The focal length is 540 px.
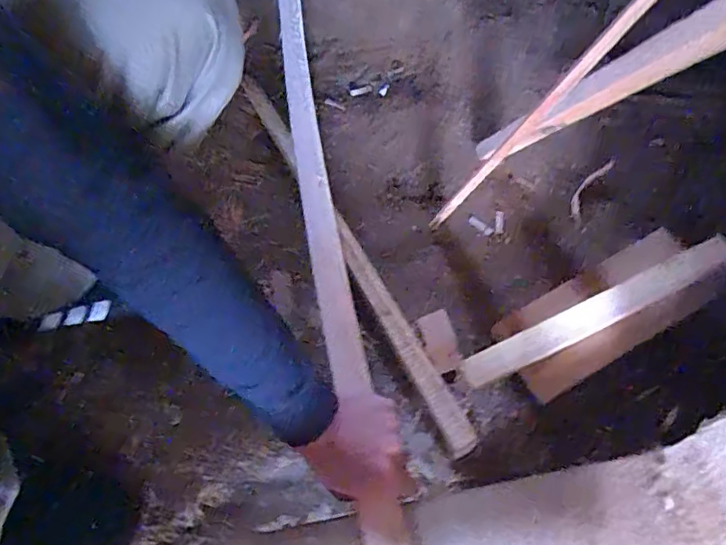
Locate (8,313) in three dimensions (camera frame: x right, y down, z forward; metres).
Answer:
(-0.381, 0.044, 0.585)

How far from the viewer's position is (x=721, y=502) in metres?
0.428

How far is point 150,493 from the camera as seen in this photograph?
1.837 ft

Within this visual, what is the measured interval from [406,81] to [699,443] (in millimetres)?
642

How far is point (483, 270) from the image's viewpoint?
685mm

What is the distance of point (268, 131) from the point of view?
82.1cm

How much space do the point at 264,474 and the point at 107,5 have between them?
1.498 ft

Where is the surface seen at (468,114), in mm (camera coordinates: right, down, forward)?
(158, -237, 817)

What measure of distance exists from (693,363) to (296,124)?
0.563m

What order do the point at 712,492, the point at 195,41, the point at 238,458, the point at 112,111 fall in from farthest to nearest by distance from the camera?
the point at 112,111 → the point at 238,458 → the point at 712,492 → the point at 195,41

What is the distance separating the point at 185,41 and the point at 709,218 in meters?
0.617

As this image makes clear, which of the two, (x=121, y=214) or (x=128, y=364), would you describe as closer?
(x=128, y=364)

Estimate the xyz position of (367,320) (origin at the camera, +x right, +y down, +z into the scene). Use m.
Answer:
(0.005, 0.056, 0.633)

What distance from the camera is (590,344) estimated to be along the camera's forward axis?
2.005 feet

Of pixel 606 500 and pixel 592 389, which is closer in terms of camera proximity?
pixel 606 500

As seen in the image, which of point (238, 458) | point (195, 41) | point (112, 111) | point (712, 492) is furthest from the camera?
point (112, 111)

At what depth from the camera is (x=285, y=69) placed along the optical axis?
80.3cm

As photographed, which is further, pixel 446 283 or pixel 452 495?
pixel 446 283

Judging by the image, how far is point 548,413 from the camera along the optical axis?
59.9 centimetres

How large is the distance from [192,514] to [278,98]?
59.0cm

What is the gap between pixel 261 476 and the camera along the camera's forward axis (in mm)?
581

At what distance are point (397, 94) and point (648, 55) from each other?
46.6cm

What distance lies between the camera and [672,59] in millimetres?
442
